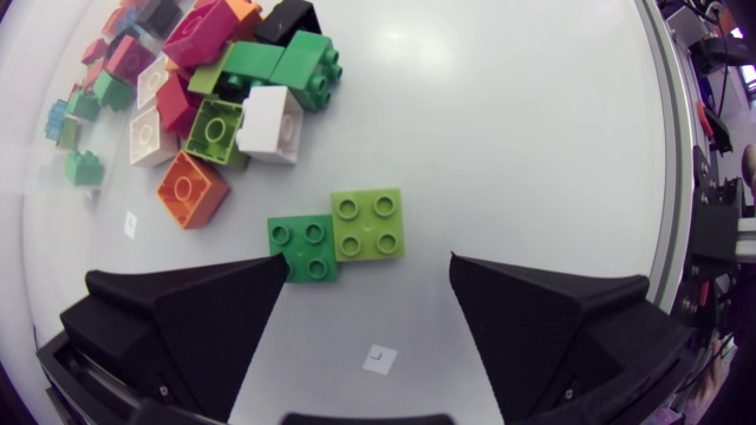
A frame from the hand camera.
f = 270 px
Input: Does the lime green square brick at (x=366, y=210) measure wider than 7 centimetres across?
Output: No
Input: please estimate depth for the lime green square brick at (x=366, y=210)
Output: 12 centimetres
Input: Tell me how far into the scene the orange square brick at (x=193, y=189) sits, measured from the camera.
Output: 12 centimetres
